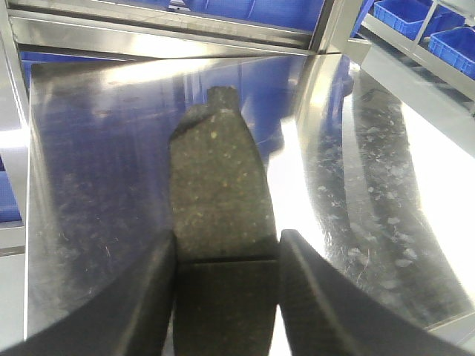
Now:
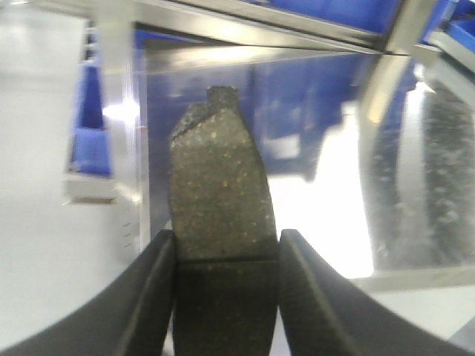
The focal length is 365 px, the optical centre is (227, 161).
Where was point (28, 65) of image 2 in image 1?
out of view
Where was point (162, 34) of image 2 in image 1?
[58, 55]
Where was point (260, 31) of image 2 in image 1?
[179, 41]
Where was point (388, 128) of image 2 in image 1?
[331, 147]
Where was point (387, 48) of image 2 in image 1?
[319, 47]
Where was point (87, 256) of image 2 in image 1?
[18, 306]
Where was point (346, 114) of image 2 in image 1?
[284, 135]
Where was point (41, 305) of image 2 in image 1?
out of view
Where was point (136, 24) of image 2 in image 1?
[22, 46]
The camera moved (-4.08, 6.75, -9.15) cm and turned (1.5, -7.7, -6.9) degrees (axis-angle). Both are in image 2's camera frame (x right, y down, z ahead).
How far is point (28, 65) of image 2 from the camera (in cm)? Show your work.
Same point in image 1: out of view, so can't triangulate
Depth ≈ 212.4 cm
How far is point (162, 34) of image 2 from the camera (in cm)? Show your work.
Same point in image 1: (58, 55)
Lens distortion: small
Without the rotation = (58, 55) rotated by (-1.5, 7.7, 6.9) degrees = (128, 55)
Parallax in x = 128 - 162 = -34 px
Pixels from centre = 128 - 227 = -99 px
Depth = (focal length × move right - pixels from centre × move ahead) / parallax = (365 × (-4.08) - (-99) × (-9.15)) / (-34) = (-1489.2 - 905.85) / (-34) = -2395.05 / (-34) = 70.4 cm
